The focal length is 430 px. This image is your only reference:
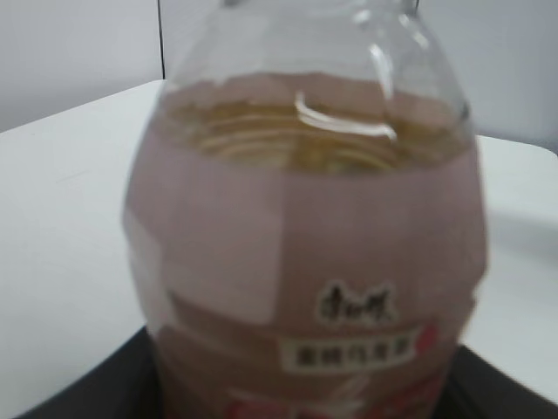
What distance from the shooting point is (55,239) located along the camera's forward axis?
29.5 centimetres

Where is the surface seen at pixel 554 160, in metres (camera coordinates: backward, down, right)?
(-0.488, -0.040, 0.310)

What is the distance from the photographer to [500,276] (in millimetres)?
297

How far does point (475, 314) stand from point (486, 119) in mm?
361

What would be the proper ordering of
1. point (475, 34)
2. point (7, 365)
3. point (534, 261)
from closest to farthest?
point (7, 365)
point (534, 261)
point (475, 34)

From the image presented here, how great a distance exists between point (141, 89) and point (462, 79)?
0.423m

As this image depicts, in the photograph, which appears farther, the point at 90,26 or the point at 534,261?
the point at 90,26

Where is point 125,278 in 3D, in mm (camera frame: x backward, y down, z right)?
(-268, 52, -96)

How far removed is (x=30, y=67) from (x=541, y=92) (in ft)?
2.029

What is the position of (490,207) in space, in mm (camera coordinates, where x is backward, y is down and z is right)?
(-380, 11, 186)

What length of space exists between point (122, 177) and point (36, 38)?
0.919 ft

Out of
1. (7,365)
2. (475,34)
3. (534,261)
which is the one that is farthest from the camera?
(475,34)

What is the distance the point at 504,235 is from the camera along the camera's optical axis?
0.342m

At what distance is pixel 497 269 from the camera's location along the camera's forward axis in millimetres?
303

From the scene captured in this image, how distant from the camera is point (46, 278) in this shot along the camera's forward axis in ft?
0.855

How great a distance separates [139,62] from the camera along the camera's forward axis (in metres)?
0.680

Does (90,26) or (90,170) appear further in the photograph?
(90,26)

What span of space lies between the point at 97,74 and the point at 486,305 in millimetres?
579

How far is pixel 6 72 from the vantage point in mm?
512

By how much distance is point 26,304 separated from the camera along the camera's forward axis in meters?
0.241

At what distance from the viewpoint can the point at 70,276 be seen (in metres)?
0.264

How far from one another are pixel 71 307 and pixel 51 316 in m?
0.010

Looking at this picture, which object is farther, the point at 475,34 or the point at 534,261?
the point at 475,34
